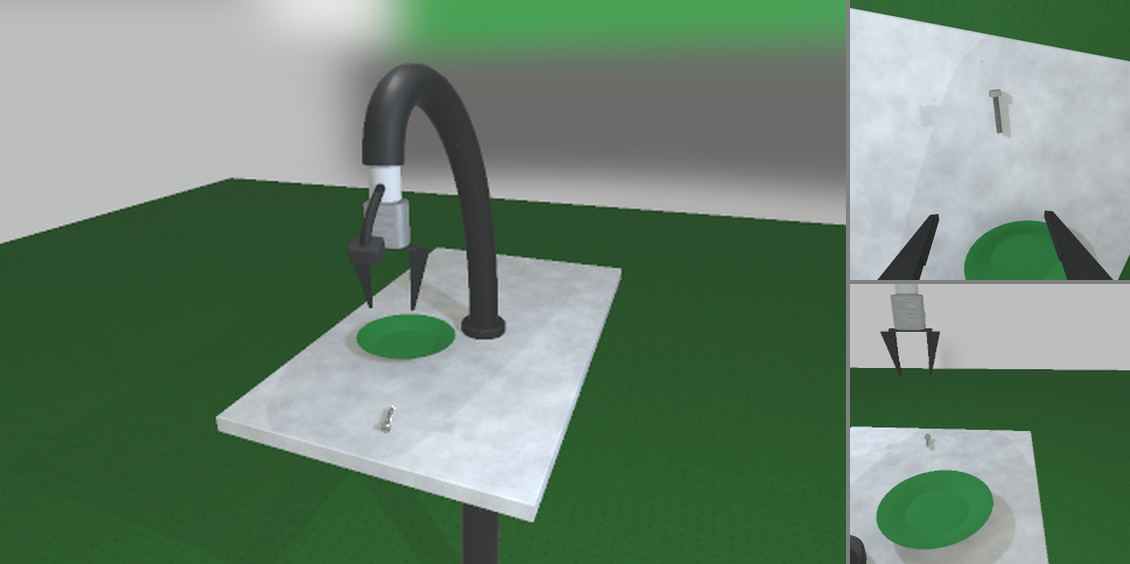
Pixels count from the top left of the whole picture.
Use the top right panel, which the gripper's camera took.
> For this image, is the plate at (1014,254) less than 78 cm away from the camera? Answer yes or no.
Yes.
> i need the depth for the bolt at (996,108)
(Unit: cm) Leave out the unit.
28.2
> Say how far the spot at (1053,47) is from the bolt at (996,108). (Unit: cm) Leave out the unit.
10.1
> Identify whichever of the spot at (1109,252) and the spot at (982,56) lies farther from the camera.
spot at (1109,252)
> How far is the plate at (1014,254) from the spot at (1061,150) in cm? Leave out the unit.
19.5
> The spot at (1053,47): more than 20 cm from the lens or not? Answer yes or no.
Yes.
